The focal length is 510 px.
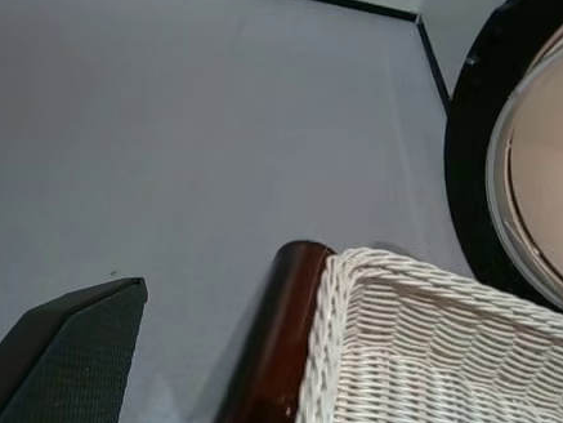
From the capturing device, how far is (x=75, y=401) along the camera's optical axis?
0.078m

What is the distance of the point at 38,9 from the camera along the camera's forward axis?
53.39 inches

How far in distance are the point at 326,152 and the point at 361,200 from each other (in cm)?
15.5

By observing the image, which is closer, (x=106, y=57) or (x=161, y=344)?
(x=161, y=344)

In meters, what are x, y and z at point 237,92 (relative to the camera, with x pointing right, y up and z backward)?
(-0.100, 0.279, -1.219)

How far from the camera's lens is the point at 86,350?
82 mm

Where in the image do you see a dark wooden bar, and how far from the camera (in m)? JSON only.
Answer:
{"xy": [262, 384], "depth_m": 0.261}

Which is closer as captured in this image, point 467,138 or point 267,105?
point 467,138

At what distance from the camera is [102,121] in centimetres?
103.6

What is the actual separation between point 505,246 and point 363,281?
221 mm

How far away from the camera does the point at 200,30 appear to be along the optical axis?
143.7 cm

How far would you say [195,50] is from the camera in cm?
133.9

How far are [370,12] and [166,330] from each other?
1489 mm

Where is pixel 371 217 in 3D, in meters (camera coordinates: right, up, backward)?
(0.174, -0.012, -0.960)

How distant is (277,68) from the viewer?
4.413 feet

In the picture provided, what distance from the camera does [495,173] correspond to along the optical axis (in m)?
0.441

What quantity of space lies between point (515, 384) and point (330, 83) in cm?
112.2
